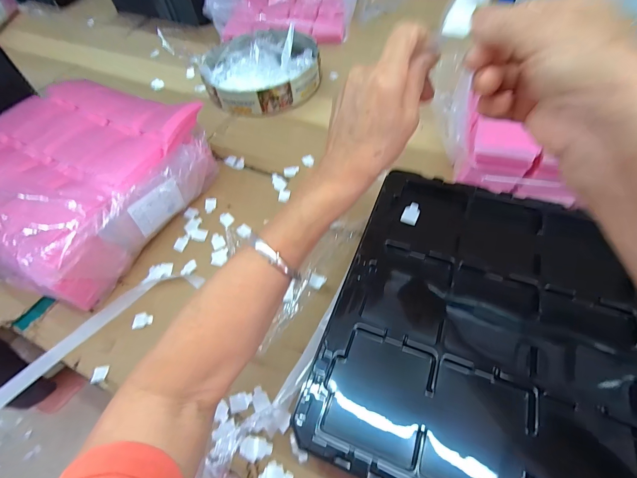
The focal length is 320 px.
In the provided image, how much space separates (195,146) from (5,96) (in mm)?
462

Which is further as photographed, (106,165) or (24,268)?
(106,165)

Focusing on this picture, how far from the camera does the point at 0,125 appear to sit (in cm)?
55.8

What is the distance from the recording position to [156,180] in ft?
1.511

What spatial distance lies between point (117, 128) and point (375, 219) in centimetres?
45.7

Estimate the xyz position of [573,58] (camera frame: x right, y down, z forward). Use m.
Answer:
(0.133, -0.094, 0.169)

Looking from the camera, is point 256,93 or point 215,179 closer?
point 215,179

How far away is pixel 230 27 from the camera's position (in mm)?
889

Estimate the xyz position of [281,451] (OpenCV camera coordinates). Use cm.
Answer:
(-3.9, 22.6, 34.5)

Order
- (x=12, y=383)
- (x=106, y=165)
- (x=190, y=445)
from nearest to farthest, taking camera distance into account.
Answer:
(x=190, y=445) → (x=12, y=383) → (x=106, y=165)

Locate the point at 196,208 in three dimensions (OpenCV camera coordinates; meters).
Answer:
(-0.210, -0.052, 0.556)

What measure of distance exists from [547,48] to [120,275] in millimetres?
536

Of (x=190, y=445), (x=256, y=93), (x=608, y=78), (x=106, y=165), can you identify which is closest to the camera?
(x=608, y=78)

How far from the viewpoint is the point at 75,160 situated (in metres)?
0.496

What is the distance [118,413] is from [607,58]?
1.133 ft

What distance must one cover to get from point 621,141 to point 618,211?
3.9 cm

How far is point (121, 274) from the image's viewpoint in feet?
1.567

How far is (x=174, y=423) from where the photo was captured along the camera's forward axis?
0.728ft

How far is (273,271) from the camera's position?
249mm

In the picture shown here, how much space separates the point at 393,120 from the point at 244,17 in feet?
2.884

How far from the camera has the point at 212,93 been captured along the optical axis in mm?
713

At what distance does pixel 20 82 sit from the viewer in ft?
2.154

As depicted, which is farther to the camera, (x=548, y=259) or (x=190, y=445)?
(x=548, y=259)
